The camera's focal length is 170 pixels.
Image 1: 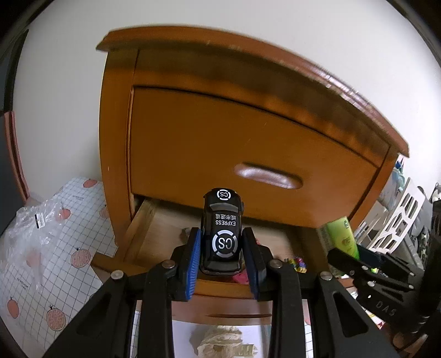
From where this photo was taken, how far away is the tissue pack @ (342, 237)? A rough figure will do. about 6 inches
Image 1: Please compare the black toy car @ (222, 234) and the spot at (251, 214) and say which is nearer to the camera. the black toy car @ (222, 234)
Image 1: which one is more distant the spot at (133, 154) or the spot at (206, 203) the spot at (133, 154)
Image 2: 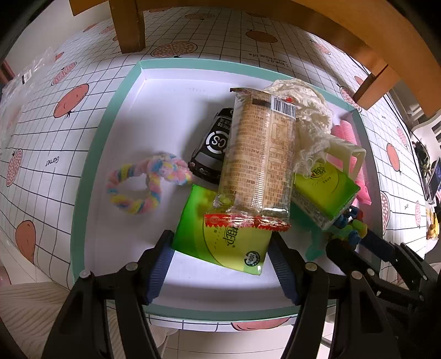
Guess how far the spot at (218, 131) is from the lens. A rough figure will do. about 5 inches
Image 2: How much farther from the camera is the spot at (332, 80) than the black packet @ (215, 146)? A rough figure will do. about 4 inches
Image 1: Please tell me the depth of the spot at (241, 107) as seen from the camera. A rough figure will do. about 7 inches
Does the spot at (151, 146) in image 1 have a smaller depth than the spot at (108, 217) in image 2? no
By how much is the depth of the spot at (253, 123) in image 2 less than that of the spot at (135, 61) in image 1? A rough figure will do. 1 inch
